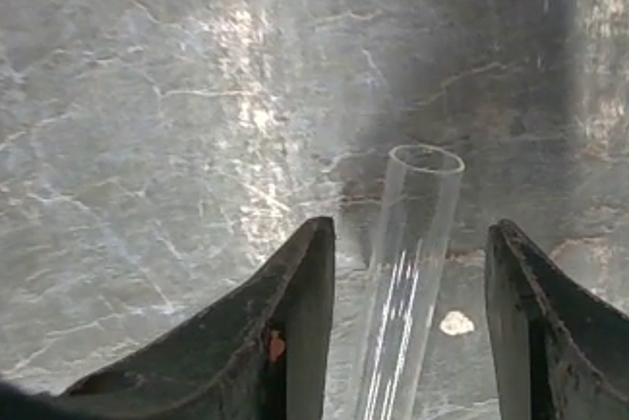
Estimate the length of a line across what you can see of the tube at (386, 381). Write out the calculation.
Physical size ≈ 1.4 cm
Edges: (354, 375), (414, 387)
Size in pixels = sqrt((414 - 354)^2 + (387 - 375)^2) = 61 px
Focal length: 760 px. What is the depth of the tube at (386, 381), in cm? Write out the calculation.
Depth = focal length * physical size / size in pixels = 760 * 1.4 / 61 = 17.4 cm
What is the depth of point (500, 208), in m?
0.159
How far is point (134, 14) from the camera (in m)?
0.154
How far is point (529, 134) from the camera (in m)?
0.154
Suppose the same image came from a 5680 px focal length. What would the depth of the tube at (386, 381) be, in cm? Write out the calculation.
Depth = focal length * physical size / size in pixels = 5680 * 1.4 / 61 = 130.4 cm
